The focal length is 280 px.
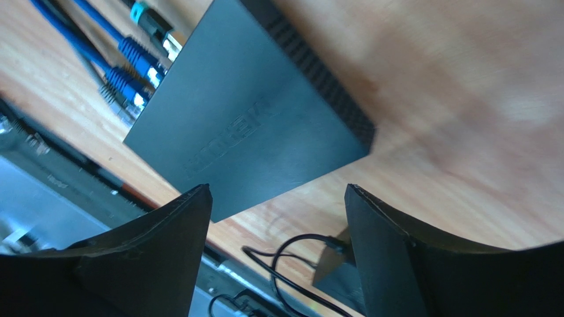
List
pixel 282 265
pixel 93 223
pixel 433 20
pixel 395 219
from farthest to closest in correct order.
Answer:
pixel 93 223 → pixel 282 265 → pixel 433 20 → pixel 395 219

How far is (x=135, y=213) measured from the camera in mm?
361

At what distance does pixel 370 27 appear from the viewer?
12.6cm

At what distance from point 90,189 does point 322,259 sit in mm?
318

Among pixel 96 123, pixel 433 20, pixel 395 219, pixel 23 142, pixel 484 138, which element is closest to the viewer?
pixel 395 219

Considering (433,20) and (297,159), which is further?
(297,159)

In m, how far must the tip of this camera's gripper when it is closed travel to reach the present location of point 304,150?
0.03

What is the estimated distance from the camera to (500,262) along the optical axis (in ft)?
0.15

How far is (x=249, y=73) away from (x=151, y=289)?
98mm

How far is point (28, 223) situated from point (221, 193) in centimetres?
66.4

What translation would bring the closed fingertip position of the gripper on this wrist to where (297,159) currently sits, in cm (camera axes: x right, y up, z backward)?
(1.1, 1.6, -0.9)

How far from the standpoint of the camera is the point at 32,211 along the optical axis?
1.759 ft

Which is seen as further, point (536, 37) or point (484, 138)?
point (484, 138)

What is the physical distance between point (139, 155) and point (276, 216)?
0.400 feet

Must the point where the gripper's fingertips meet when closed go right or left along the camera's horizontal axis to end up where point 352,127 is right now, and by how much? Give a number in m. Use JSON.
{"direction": "right", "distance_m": 0.037}

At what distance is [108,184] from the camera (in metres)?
0.35

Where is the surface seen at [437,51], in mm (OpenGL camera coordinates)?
(69, 46, -122)

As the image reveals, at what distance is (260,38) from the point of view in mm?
123

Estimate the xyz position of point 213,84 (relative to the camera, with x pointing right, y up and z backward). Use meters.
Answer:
(-0.034, 0.038, -0.149)

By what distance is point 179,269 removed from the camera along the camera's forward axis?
0.340 feet

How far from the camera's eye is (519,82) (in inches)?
4.63

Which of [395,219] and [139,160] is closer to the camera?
[395,219]

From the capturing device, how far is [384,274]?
9.4 cm

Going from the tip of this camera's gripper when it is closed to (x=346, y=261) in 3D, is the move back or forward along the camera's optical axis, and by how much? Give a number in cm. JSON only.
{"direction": "forward", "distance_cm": 3.8}

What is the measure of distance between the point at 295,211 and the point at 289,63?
0.14 meters

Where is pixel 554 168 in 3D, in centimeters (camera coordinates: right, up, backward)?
(13.1, -0.5, -13.3)
